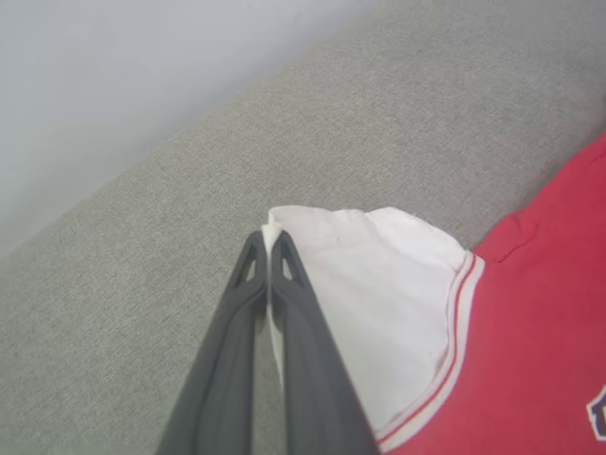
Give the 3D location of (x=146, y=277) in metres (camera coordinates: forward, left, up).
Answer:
(0.224, 0.117, -0.037)

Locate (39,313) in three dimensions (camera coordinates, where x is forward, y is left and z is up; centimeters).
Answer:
(21.8, 19.9, -6.6)

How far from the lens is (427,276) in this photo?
0.700 ft

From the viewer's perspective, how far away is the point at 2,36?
0.835ft

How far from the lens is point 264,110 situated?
30.0 cm

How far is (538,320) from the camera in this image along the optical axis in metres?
0.201

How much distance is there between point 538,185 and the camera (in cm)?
24.2

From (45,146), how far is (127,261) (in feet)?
0.823

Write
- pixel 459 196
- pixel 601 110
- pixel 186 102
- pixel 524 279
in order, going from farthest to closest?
pixel 186 102 → pixel 601 110 → pixel 459 196 → pixel 524 279

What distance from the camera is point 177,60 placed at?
393mm

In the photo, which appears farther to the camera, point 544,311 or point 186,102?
point 186,102

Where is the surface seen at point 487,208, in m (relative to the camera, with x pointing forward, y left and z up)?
(0.235, -0.136, 0.015)

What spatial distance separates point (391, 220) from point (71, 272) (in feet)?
0.824

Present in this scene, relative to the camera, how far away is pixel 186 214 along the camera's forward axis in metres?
0.246

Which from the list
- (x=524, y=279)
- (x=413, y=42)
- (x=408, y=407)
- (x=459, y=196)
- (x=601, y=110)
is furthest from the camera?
(x=413, y=42)

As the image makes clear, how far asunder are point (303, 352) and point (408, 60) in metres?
0.335

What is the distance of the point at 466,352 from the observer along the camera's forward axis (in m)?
0.198

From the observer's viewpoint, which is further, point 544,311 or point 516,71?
point 516,71

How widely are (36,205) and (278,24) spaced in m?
0.440

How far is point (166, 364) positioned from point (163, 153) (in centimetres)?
19.1

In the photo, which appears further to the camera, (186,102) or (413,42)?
(186,102)

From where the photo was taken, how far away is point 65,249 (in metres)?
0.244

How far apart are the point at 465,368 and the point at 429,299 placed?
45mm
